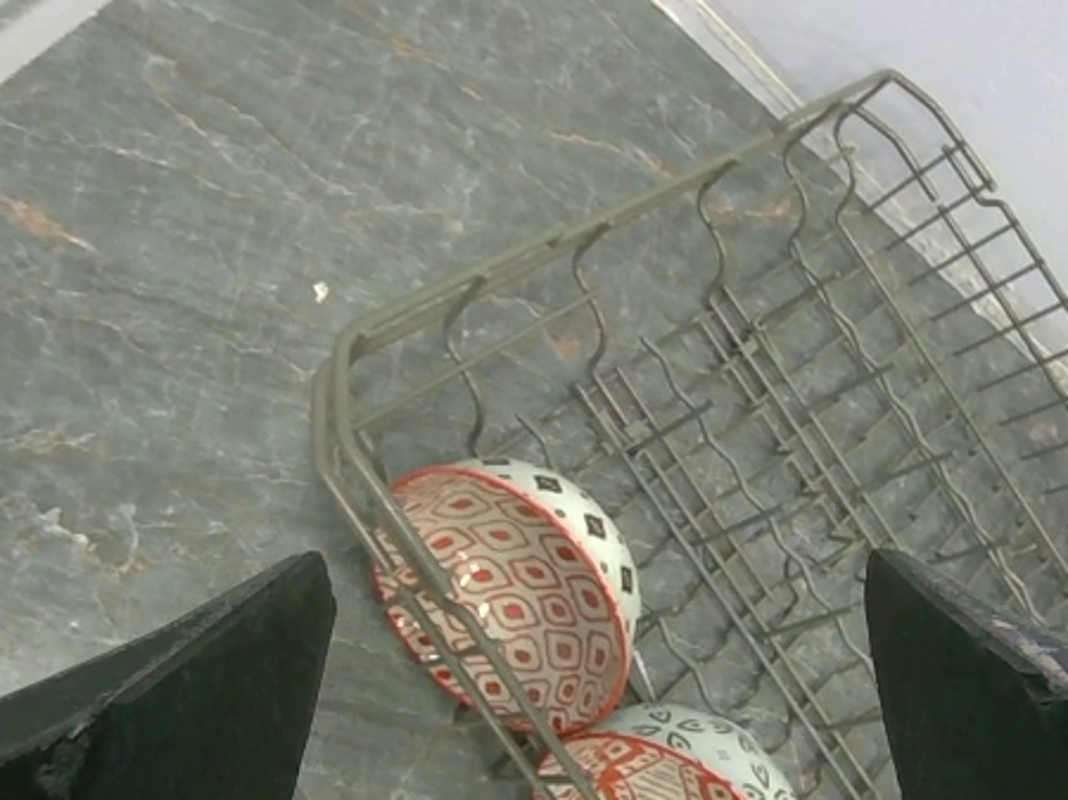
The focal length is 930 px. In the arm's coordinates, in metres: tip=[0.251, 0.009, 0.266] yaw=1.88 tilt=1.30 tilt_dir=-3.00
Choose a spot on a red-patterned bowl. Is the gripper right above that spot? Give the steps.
Red-patterned bowl: at (542, 599)
Spot straight below the gripper: (260, 717)
Error right in the picture ~ 0.084 m
Error up in the picture ~ 0.040 m
Picture right, in the arm's axes = (cos(yaw), sin(yaw)) = (cos(1.88), sin(1.88)) = (-0.304, 0.953)
Picture up, in the arm's axes = (-sin(yaw), cos(yaw)) = (-0.953, -0.304)
Move = error right * picture right + error up * picture up = 0.084 * (-0.304, 0.953) + 0.040 * (-0.953, -0.304) = (-0.064, 0.068) m
Target = tip + move = (0.251, 0.009) + (-0.064, 0.068) = (0.187, 0.077) m
Length of the move = sqrt((-0.064)**2 + 0.068**2) = 0.093 m
Lined up (within 0.02 m)? 0.093 >= 0.02, so no
